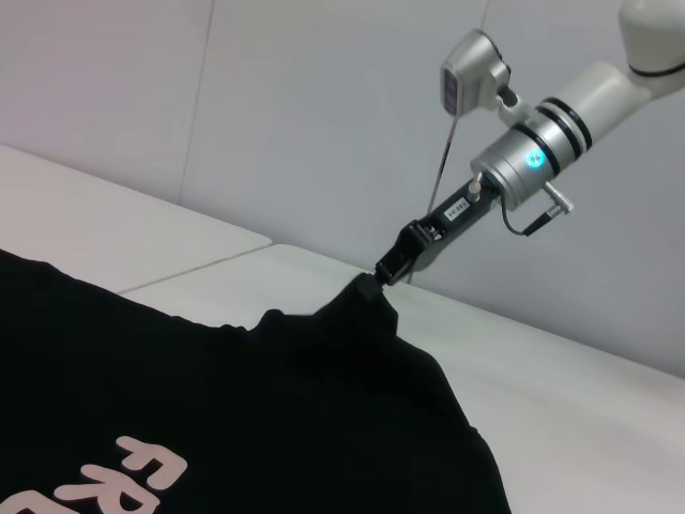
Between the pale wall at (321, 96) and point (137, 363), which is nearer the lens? Closer: point (137, 363)
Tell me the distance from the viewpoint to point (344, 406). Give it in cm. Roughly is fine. Approximately 48 centimeters.
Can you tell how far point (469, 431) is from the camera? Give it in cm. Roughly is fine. 49 centimeters, roughly.
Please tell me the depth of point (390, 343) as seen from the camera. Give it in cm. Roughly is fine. Its depth is about 53 centimeters.
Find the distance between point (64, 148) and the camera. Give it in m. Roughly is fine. That's 0.98 meters.
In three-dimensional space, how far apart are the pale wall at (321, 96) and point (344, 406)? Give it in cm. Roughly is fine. It's about 47 centimeters.
